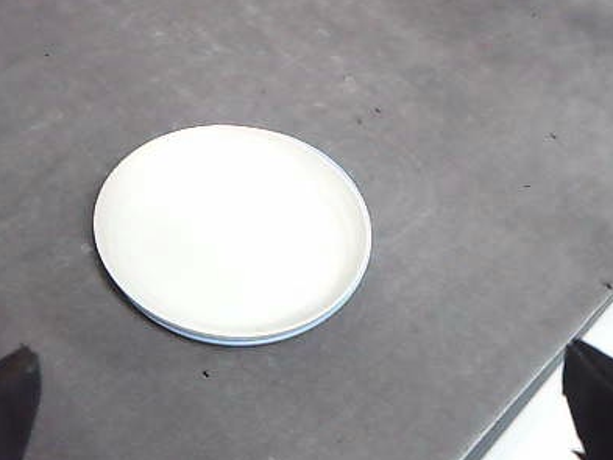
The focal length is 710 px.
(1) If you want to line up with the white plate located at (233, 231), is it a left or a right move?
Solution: Left.
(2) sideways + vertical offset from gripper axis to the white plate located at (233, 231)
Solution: 0.057 m to the left, 0.150 m down.
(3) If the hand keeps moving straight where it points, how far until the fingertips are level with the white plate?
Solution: Roughly 0.402 m.
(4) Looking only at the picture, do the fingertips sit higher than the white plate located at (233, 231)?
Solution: No.
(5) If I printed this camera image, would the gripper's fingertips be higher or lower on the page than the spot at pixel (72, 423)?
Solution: Higher.
